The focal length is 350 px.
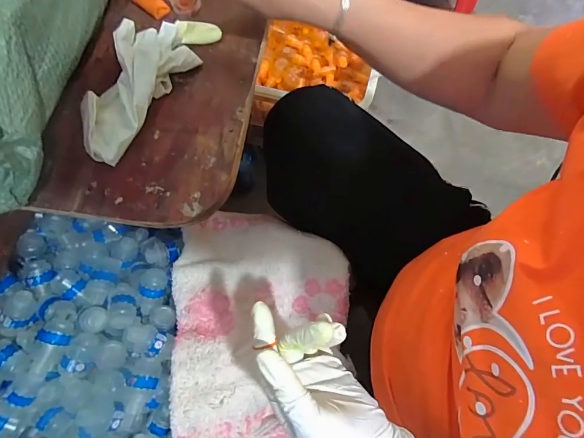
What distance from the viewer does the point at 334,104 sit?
43.5 centimetres

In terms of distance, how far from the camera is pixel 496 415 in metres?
0.22

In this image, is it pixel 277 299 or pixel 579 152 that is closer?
pixel 579 152

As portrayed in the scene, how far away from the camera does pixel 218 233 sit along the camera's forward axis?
46.0 centimetres

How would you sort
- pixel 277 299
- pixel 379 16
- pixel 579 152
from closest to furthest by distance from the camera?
pixel 579 152 < pixel 379 16 < pixel 277 299

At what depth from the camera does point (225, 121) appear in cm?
34.1

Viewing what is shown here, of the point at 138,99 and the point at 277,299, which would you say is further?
the point at 277,299

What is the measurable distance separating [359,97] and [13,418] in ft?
2.66

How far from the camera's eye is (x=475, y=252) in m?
0.26

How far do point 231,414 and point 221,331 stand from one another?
3.45 inches

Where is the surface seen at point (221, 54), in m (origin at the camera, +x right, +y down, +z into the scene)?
(-0.074, -0.173, 0.367)

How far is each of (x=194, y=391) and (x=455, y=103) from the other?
0.42 metres

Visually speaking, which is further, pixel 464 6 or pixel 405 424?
pixel 464 6

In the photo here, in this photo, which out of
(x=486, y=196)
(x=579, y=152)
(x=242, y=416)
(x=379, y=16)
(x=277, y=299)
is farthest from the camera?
(x=486, y=196)

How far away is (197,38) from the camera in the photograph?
365 millimetres

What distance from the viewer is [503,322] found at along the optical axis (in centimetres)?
21.9

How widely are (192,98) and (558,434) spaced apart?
38.0 cm

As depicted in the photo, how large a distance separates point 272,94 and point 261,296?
0.41m

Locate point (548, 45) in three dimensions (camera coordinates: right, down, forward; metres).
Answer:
(0.204, -0.137, 0.273)

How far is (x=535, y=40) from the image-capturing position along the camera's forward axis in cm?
31.3

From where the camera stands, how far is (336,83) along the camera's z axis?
0.81 m

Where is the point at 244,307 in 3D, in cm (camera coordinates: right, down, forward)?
(-5.8, 10.8, 42.4)

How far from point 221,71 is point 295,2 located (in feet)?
0.33
